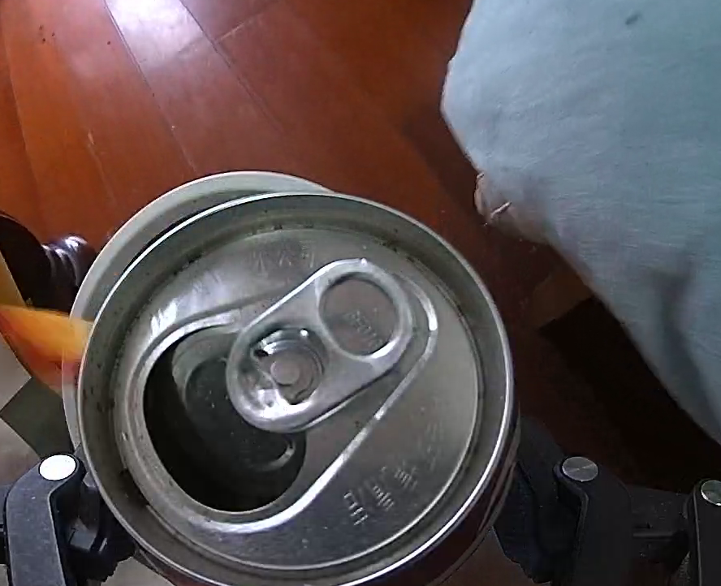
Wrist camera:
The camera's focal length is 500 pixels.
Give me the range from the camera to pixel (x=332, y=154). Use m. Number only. 0.595
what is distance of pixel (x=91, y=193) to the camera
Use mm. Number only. 636
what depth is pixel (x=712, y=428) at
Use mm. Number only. 93
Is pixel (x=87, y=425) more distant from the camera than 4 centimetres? Yes.
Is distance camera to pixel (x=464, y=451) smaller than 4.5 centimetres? No.
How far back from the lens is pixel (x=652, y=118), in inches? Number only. 3.2
